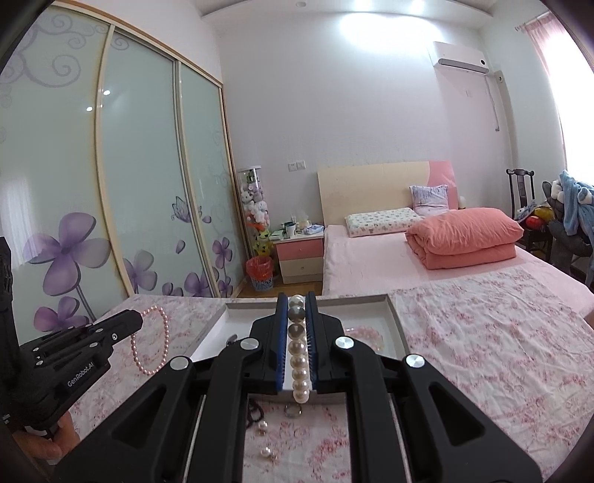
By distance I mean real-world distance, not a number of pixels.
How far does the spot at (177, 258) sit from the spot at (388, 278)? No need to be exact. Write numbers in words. one hundred thirty-three centimetres
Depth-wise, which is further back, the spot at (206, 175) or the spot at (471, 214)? the spot at (206, 175)
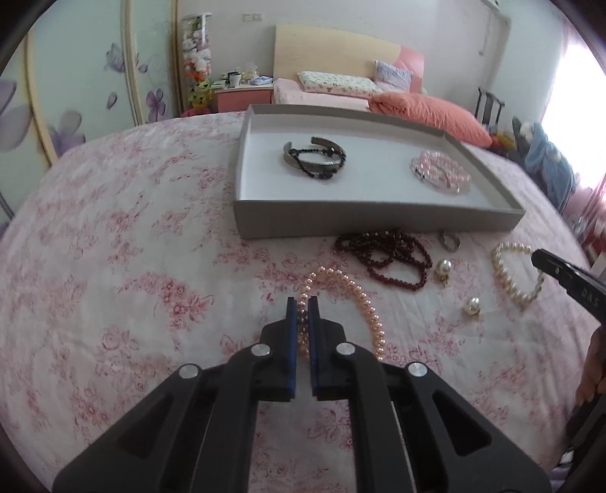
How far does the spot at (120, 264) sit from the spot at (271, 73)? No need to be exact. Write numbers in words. two hundred twenty-two centimetres
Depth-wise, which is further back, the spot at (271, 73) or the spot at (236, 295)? the spot at (271, 73)
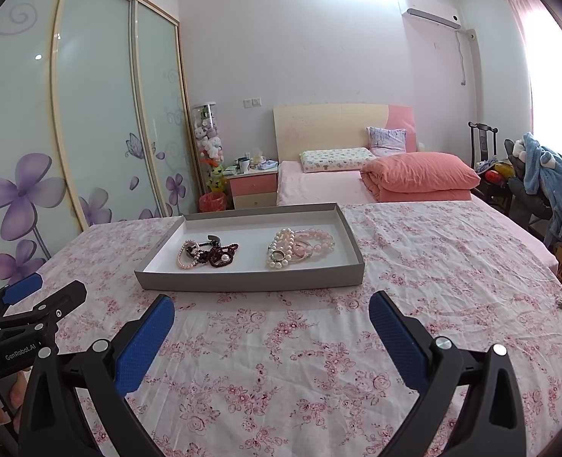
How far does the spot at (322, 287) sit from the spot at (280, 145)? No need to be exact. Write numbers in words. two hundred fourteen centimetres
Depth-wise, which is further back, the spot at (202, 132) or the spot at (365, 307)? the spot at (202, 132)
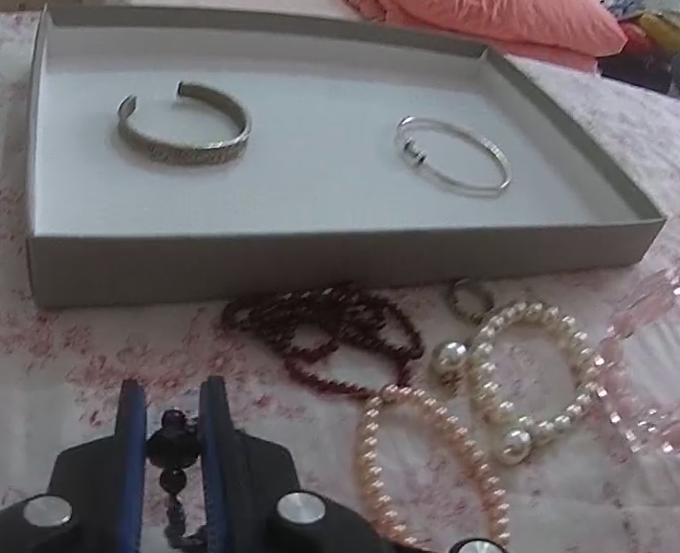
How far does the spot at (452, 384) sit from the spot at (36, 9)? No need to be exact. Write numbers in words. one hundred ninety-nine centimetres
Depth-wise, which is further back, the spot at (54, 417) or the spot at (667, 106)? the spot at (667, 106)
